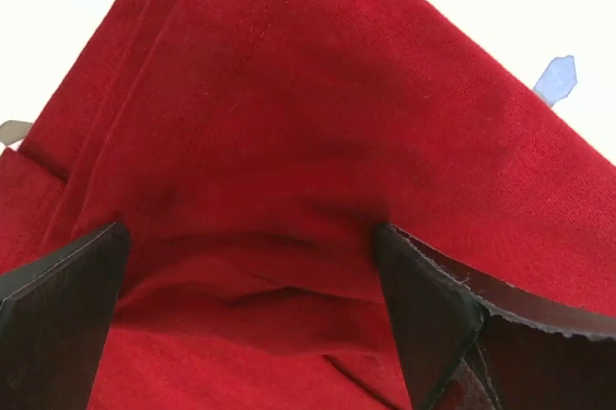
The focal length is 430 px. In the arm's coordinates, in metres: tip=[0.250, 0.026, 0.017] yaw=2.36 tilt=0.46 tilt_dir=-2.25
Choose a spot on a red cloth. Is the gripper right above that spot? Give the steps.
Red cloth: pixel (267, 101)
Going straight down, the gripper lands at: (249, 232)
Error right in the picture ≈ 0.006 m
Error up in the picture ≈ 0.047 m
Picture right, in the arm's axes = (cos(yaw), sin(yaw)) = (cos(2.36), sin(2.36)) = (-0.710, 0.704)
Picture up, in the arm's axes = (-sin(yaw), cos(yaw)) = (-0.704, -0.710)
Move = error right × picture right + error up × picture up = 0.006 × (-0.710, 0.704) + 0.047 × (-0.704, -0.710) = (-0.037, -0.029) m
Goal = tip + move = (0.250, 0.026) + (-0.037, -0.029) = (0.213, -0.003) m
Length of the move = √((-0.037)² + (-0.029)²) = 0.047 m
Lined up (within 0.02 m)? 0.047 ≥ 0.02, so no
